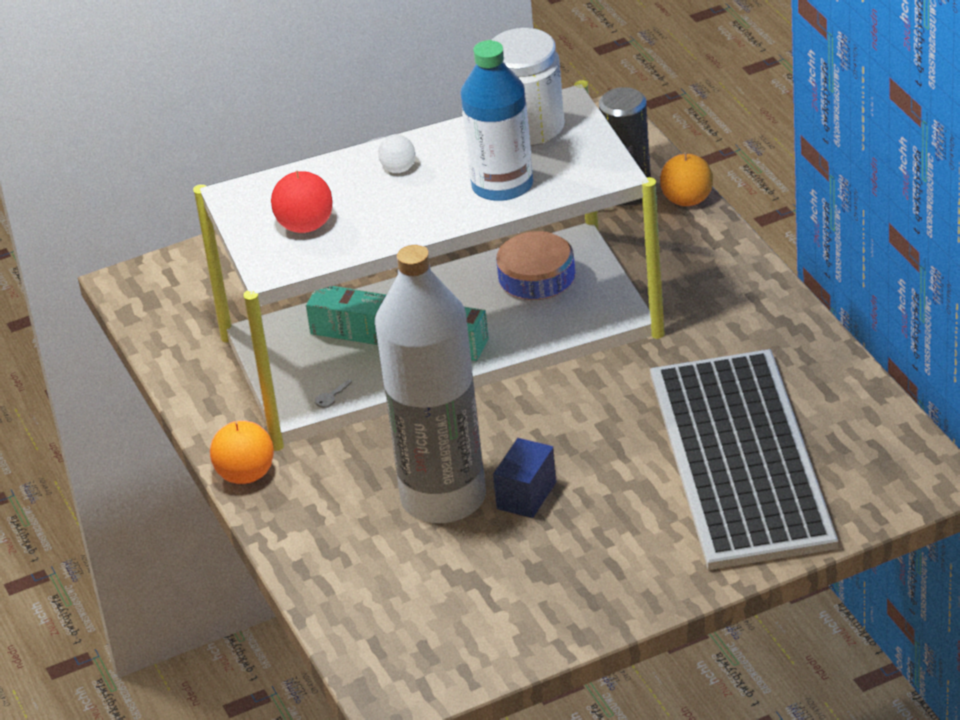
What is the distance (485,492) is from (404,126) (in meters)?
0.90

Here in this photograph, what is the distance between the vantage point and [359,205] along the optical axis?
119.63 inches

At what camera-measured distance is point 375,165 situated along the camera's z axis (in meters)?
3.09

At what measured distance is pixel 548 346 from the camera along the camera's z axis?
10.272 feet

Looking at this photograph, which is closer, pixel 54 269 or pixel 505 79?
pixel 505 79

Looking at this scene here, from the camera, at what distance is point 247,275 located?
296.5 centimetres

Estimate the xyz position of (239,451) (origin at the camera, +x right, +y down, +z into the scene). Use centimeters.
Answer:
(-24.5, 9.3, 299.2)

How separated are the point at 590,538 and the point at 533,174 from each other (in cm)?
39.6

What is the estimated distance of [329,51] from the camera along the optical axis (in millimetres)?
3647

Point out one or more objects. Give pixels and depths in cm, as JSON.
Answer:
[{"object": "key", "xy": [329, 397], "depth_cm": 309.2}, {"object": "bottle", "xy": [496, 127], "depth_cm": 296.3}]

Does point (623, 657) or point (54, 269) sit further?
point (54, 269)

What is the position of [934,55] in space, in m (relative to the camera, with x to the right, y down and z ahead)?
(0.506, -0.339, 3.270)

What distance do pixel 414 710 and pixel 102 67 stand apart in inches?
42.71

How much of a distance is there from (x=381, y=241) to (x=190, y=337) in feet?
1.10

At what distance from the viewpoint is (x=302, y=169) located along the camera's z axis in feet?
10.16

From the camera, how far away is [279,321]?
3203mm

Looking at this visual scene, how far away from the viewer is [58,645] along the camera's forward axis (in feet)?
13.64

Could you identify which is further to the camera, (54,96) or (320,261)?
(54,96)
